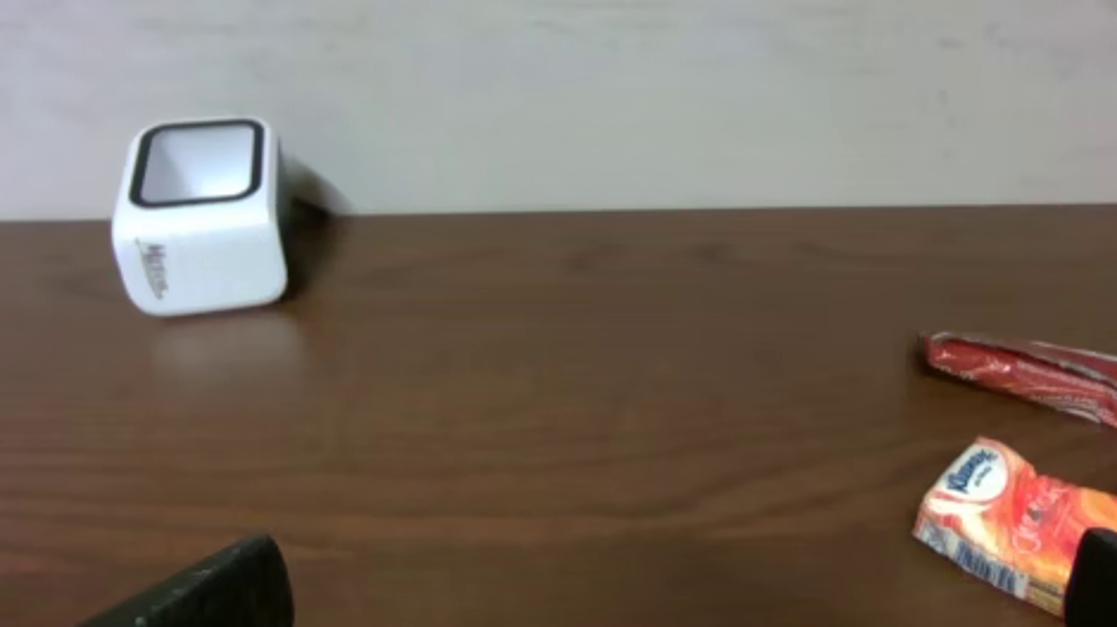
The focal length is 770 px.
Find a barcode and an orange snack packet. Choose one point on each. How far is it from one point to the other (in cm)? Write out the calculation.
Barcode: pixel (975, 564), depth ≈ 30.7 cm
Orange snack packet: pixel (1001, 521), depth ≈ 30.5 cm
Difference across the image ≈ 2.0 cm
Depth difference = 30.7 − 30.5 = 0.2 cm
Straight-line distance = √(difference across the image² + depth difference²) = √(2.0² + 0.2²) = 2.0 cm
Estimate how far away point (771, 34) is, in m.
0.564
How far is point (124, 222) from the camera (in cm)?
43.6
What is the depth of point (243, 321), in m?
0.467
